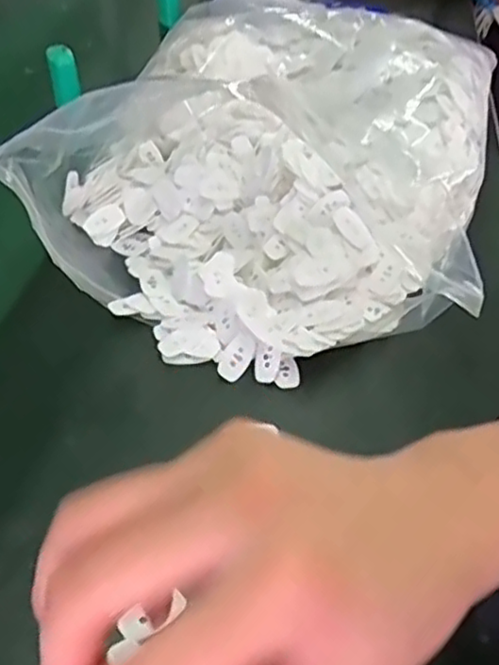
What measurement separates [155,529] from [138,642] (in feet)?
0.083

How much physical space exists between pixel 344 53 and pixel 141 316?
32.9 centimetres

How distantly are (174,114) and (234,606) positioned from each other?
48.6cm

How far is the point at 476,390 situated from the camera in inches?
16.70

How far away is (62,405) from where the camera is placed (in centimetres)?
39.3

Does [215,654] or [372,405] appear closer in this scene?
[215,654]

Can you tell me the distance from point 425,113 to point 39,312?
0.333 m

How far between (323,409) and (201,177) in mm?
206

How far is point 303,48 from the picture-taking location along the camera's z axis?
2.175 ft

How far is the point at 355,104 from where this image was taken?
22.69 inches

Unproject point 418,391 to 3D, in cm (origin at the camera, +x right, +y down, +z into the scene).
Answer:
(10.3, 3.6, 42.1)

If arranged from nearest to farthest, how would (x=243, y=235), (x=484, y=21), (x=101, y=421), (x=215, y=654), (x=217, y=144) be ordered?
(x=215, y=654), (x=101, y=421), (x=243, y=235), (x=217, y=144), (x=484, y=21)

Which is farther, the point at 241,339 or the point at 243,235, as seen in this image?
the point at 243,235

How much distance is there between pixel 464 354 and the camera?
43.1 centimetres

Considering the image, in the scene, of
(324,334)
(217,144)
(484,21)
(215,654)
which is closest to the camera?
(215,654)

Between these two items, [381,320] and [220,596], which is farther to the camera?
[381,320]

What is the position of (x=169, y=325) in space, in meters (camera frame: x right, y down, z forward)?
(-0.050, -0.004, 0.435)

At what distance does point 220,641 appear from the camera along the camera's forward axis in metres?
0.154

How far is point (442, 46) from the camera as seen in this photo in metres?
0.607

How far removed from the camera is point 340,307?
436 millimetres

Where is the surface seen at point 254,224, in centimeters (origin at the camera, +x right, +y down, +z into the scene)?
(0.3, -7.3, 47.3)

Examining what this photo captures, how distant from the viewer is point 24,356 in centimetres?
40.6

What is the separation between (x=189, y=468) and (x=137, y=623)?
3.8 cm
